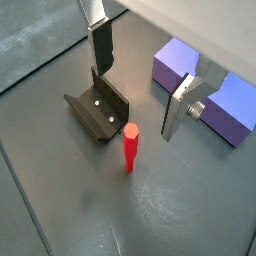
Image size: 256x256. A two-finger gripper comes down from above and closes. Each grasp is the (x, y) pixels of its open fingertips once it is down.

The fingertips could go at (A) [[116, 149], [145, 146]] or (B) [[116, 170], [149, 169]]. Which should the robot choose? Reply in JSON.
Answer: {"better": "A", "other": "misses"}

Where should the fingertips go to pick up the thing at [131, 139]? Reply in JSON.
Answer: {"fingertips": [[117, 143], [144, 146]]}

